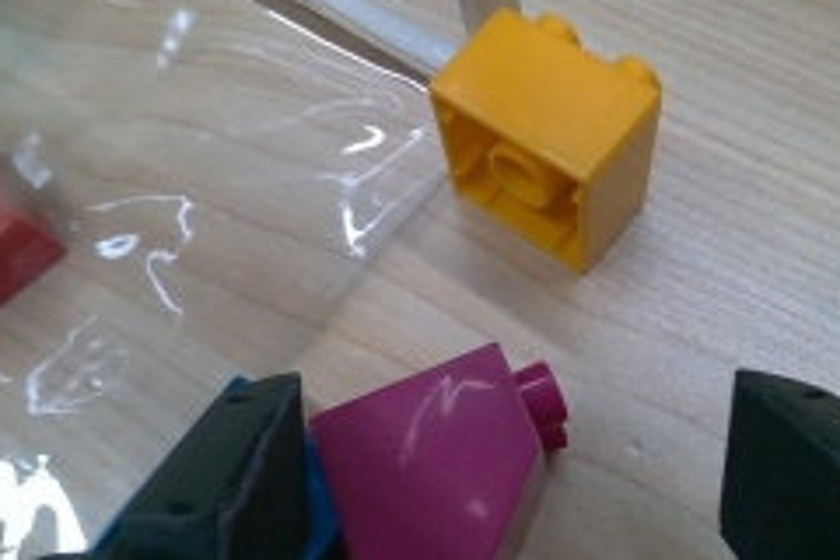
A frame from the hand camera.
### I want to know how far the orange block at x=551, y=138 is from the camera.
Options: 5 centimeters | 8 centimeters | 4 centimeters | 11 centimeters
11 centimeters

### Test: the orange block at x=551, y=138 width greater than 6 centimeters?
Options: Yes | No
No

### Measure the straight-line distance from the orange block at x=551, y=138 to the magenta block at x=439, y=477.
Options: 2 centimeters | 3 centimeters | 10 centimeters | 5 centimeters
5 centimeters

